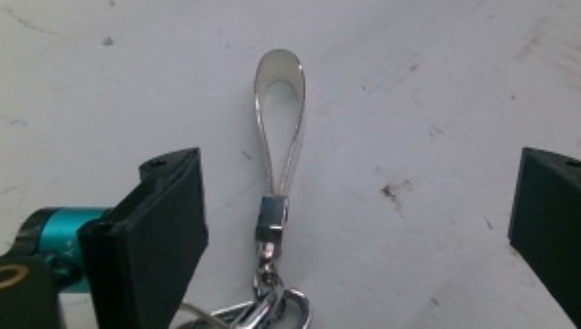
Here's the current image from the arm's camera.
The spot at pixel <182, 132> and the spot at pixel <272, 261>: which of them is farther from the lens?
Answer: the spot at pixel <182, 132>
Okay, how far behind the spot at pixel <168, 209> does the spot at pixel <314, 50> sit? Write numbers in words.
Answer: five inches
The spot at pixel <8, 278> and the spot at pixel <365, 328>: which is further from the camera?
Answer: the spot at pixel <365, 328>
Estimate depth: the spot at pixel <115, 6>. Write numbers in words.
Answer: nine inches
